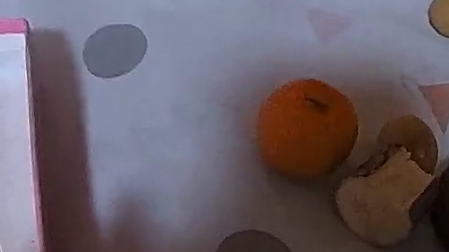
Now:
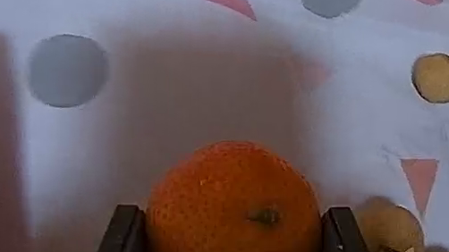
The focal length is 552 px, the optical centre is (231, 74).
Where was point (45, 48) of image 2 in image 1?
[95, 37]
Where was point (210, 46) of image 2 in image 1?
[232, 15]
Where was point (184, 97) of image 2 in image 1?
[213, 57]
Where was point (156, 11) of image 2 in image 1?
out of view
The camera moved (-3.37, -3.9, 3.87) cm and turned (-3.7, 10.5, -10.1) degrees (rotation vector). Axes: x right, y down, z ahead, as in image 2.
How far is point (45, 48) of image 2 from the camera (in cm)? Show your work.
In image 1: (95, 37)
Lens distortion: too large to triangulate
Depth ≈ 19.8 cm
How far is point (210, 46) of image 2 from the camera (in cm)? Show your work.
In image 1: (232, 15)
Lens distortion: small
With the camera's turn undone = (232, 15) rotated by (3.7, -10.5, 10.1) degrees = (144, -30)
Shift in y = -30 - 46 = -76 px
Pixels from centre = -30 - 74 = -104 px
Depth = (focal length * move down - pixels from centre * move ahead) / shift = (552 * (-3.9) - (-104) * 3.87) / (-76) = (-2152.8 - (-402.48)) / (-76) = -1750.32 / (-76) = 23.0 cm
